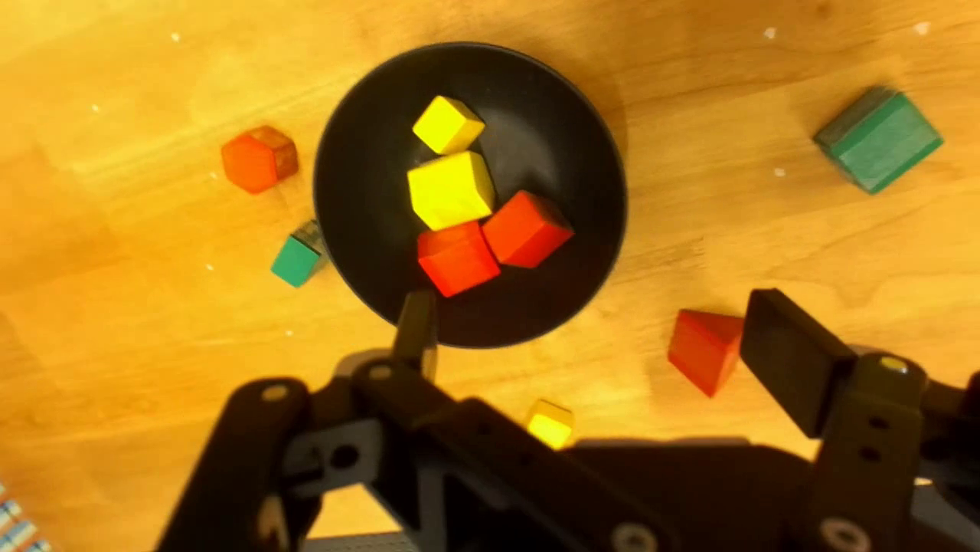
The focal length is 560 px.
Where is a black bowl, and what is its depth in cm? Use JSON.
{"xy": [536, 146], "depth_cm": 34.2}
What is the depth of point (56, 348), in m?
0.487
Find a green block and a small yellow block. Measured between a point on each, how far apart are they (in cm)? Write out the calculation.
Green block: at (880, 145), depth ~ 28.7 cm
Small yellow block: at (550, 424), depth ~ 41.3 cm
Offset in the image plane ~ 23.4 cm
Depth offset = 41.3 - 28.7 = 12.6 cm
Distance = sqrt(offset in the image plane**2 + depth offset**2) = sqrt(23.4**2 + 12.6**2) = 26.6 cm
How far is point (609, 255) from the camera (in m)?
0.301
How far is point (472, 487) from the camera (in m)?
0.084
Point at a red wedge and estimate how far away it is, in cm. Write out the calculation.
Pixel: (703, 353)
Edges: (698, 388), (709, 312)
Size in pixels = sqrt((709 - 698)**2 + (388 - 312)**2) = 77 px
Real size ~ 5.0 cm
Distance = focal length * real size / size in pixels = 560 * 5.0 / 77 = 36.4 cm
